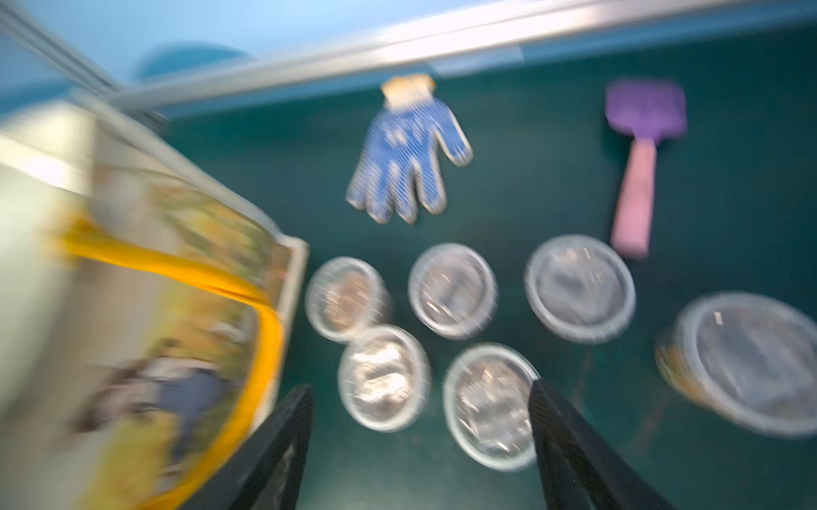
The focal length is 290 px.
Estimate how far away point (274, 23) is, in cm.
43.4
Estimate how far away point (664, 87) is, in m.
0.327
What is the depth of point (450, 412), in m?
0.215
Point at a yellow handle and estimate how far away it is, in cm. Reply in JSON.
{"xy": [89, 243], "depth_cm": 16.0}
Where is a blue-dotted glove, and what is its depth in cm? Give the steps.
Pixel: (398, 158)
Opposite edges: (378, 222), (442, 102)
Size in pixels = sqrt((442 - 378)^2 + (222 - 102)^2) = 136 px
Actual size: about 19.3 cm
Distance = focal length * actual size / size in pixels = 290 * 19.3 / 136 = 41.2 cm
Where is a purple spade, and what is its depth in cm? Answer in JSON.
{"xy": [645, 110], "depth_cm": 31.4}
